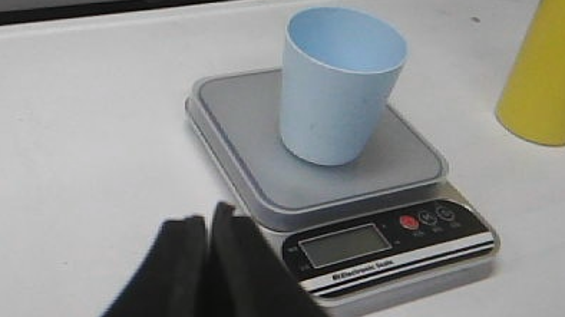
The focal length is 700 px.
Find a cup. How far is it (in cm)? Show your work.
Position in the image: (334, 93)
Endpoints: (307, 159), (356, 12)
Apparent size = √((356 − 307)² + (159 − 12)²) = 155 px
Real size ≈ 10.1 cm
Depth = focal length × real size ÷ apparent size = 700 × 10.1 ÷ 155 = 45.6 cm
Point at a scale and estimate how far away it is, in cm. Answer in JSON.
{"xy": [374, 233], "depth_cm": 43.7}
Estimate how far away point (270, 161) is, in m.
0.458
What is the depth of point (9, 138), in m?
0.500
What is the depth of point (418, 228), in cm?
44.4
